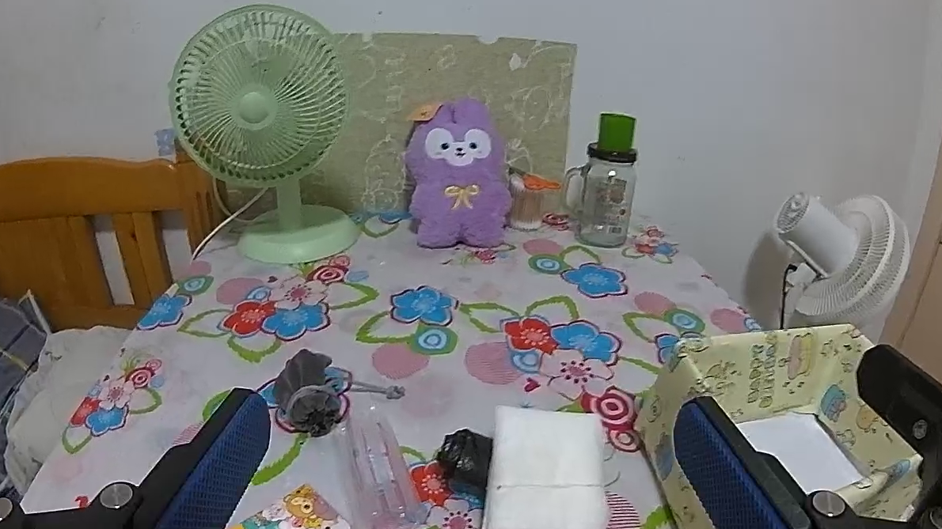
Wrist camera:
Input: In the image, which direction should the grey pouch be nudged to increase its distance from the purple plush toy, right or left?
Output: left
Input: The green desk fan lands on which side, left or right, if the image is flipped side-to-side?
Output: right
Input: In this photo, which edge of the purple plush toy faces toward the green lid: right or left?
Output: right
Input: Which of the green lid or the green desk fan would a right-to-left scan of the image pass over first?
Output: the green lid
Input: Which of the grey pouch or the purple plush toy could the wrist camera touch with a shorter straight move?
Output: the grey pouch
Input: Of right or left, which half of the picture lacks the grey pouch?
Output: right
